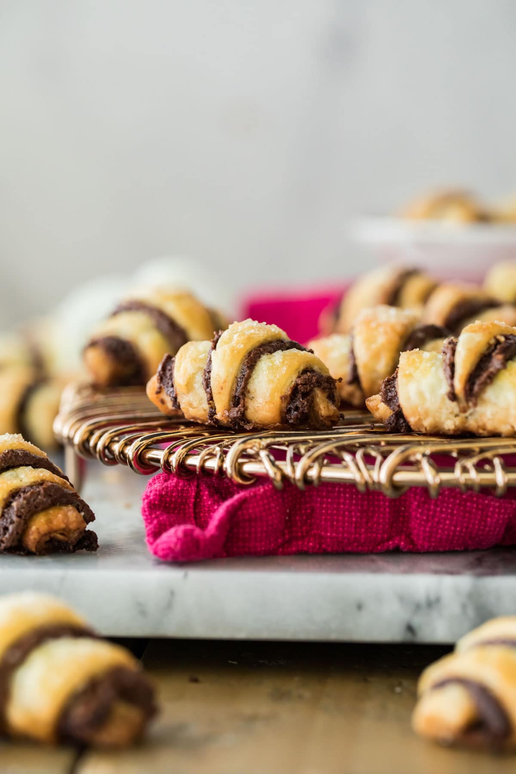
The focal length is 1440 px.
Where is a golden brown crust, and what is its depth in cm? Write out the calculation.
Location: (247, 380)
Endpoints: (152, 379), (335, 386)
Span in the image = sqrt((335 - 152)^2 + (386 - 379)^2) = 183 px
True span ≈ 6.0 cm
Depth = focal length * true span / span in the image = 1440 * 6.0 / 183 = 47.2 cm
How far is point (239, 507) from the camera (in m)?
0.44
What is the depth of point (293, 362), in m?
0.47
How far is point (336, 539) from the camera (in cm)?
44.4
